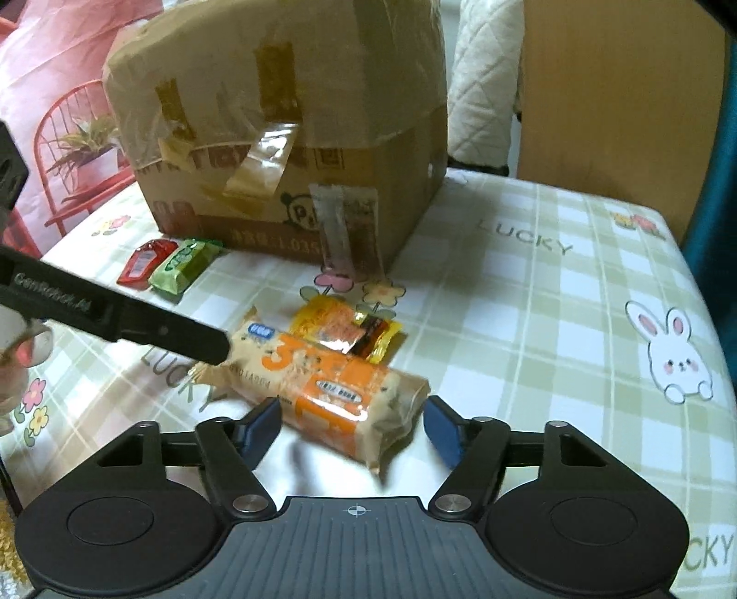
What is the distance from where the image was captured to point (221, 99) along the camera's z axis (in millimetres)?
193

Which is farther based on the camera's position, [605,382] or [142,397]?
[142,397]

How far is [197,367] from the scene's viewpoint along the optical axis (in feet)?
0.717

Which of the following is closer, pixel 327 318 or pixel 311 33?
pixel 311 33

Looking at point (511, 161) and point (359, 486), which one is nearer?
point (359, 486)

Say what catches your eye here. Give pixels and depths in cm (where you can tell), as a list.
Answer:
- orange-and-beige biscuit pack [323,392]: 15.7 cm
- table [576,323]: 20.9 cm
- large taped cardboard box [295,138]: 19.6 cm
- wooden panel [612,92]
- yellow snack packet [346,330]: 21.2 cm

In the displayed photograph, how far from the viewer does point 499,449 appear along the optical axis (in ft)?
0.251

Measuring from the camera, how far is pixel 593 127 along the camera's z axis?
13.88 inches

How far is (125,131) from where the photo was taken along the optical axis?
0.256 metres

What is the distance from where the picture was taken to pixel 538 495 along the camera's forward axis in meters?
0.053

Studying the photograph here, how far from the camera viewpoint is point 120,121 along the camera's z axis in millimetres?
246

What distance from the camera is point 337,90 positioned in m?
0.163

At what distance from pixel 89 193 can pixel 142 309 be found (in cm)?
108.2

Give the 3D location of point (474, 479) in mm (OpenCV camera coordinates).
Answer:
(25, 33, 64)

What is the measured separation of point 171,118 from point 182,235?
0.487ft

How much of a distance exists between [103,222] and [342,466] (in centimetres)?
57.4

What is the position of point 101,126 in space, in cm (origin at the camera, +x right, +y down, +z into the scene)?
(-77.2, -58.6, 70.2)

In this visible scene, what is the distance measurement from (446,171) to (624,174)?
282mm
